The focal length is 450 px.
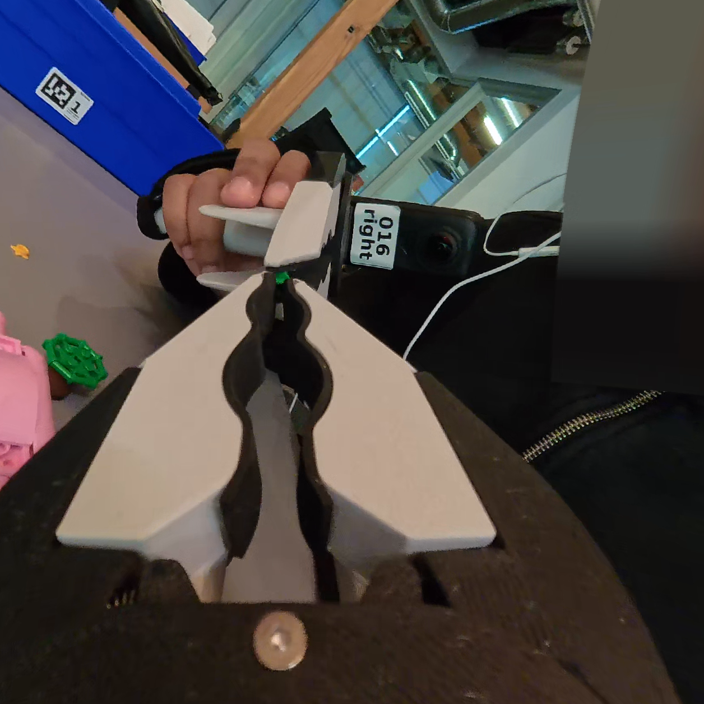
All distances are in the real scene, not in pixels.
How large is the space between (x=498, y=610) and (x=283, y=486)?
25.4cm

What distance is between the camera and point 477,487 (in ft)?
0.252

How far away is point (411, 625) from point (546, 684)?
0.55 inches

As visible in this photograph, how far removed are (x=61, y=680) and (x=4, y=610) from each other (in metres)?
0.015

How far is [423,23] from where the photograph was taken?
3.768 metres

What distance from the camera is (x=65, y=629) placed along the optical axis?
0.051m

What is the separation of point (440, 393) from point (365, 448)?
2.2 cm

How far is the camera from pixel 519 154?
3.064 meters

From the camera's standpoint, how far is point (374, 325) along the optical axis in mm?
393

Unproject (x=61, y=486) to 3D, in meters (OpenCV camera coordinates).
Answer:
(-0.046, 0.021, 0.066)

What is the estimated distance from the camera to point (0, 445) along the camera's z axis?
0.102 metres

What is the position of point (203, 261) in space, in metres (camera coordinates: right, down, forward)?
(-0.084, -0.051, 0.239)

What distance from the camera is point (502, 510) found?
74 mm

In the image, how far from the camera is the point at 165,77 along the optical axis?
1.783 feet

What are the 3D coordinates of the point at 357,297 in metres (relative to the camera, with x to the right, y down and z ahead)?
(0.001, -0.051, 0.412)

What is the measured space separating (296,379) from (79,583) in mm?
371

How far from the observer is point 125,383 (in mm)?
87

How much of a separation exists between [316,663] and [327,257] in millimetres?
195
